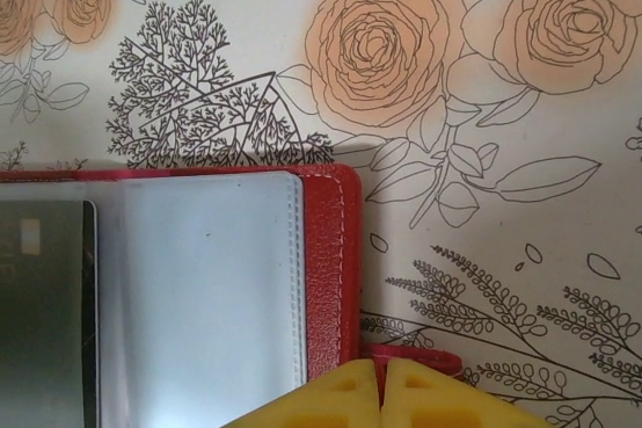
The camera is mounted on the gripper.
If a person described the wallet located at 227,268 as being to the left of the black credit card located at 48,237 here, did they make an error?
Yes
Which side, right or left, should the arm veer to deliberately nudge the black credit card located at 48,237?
Left
